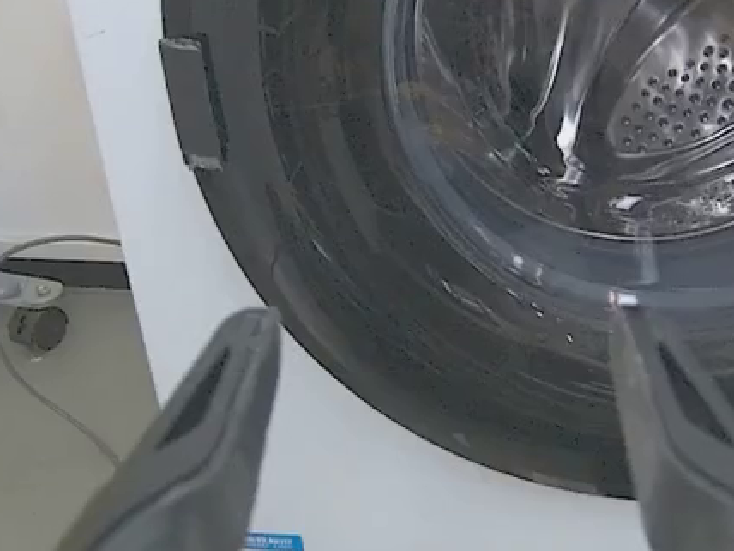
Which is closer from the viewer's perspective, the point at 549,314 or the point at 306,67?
the point at 306,67

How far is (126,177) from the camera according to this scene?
18.19 inches

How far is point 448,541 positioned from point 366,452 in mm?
95

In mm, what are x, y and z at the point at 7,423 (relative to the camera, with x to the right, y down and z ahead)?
(-394, 164, 968)

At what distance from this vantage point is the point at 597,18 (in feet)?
1.378

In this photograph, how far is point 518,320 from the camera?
462 mm

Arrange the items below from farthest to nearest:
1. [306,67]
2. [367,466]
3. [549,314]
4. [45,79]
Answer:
[45,79], [367,466], [549,314], [306,67]

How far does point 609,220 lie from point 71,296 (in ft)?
2.884

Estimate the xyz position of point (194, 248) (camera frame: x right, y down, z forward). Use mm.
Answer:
(-95, -15, 479)

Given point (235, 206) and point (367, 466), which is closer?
point (235, 206)

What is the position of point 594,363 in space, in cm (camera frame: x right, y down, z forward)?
(12.3, 4.8, 44.9)

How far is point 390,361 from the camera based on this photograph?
18.11 inches

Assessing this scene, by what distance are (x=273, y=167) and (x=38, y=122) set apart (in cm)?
75.8

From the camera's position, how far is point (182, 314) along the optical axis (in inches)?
19.89

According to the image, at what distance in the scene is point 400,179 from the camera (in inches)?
17.81

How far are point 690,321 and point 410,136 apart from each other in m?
0.187

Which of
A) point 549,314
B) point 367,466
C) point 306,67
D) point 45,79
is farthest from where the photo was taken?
point 45,79

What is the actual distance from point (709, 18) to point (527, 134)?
0.365 ft

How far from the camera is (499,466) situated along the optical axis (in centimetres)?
47.9

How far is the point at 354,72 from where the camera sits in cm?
41.9

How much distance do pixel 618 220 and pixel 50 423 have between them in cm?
71.9

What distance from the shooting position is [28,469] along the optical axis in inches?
35.42
